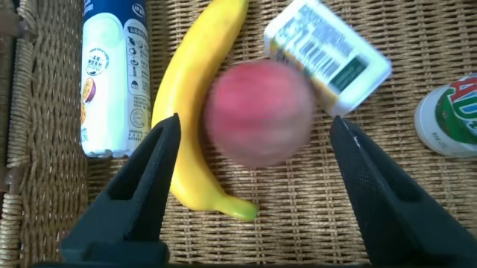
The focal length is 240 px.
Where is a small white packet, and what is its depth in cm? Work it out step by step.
Location: (327, 55)
Edge pixels: (306, 73), (350, 27)
Size in pixels = sqrt((350 - 306)^2 + (73 - 27)^2) = 64 px
Actual size: about 4.1 cm
Distance = focal length * actual size / size in pixels = 240 * 4.1 / 64 = 15.4 cm
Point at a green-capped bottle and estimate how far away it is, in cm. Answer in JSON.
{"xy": [451, 115], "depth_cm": 14.3}
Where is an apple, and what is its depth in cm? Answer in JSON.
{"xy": [260, 112], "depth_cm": 13.3}
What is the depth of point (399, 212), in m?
0.074
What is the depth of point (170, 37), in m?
0.224
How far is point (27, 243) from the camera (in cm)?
15.9
